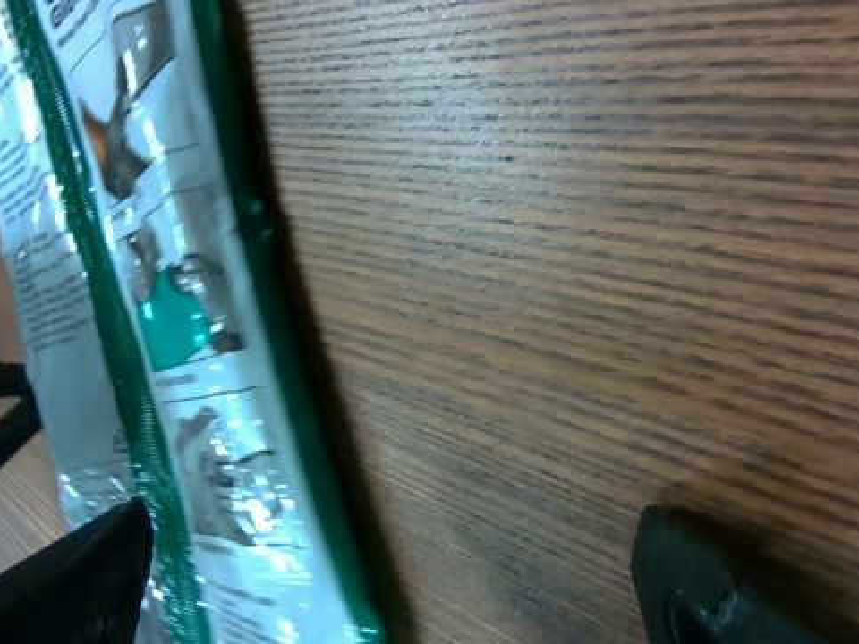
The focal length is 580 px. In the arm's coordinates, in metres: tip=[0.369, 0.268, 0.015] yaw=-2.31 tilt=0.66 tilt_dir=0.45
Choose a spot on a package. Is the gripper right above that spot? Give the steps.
Package: at (167, 376)
Going straight down, the gripper lands at: (473, 473)
Offset right in the picture ≈ -0.084 m
Offset up in the picture ≈ 0.009 m
Picture right, in the arm's axes = (cos(yaw), sin(yaw)) = (cos(-2.31), sin(-2.31)) = (-0.674, -0.739)
Picture up, in the arm's axes = (-sin(yaw), cos(yaw)) = (0.739, -0.674)
Move = offset right × picture right + offset up × picture up = -0.084 × (-0.674, -0.739) + 0.009 × (0.739, -0.674) = (0.063, 0.056) m
Target = tip + move = (0.369, 0.268) + (0.063, 0.056) = (0.432, 0.324) m
Distance to move = √(0.063² + 0.056²) = 0.084 m
Lined up (within 0.02 m)? 0.084 ≥ 0.02, so no
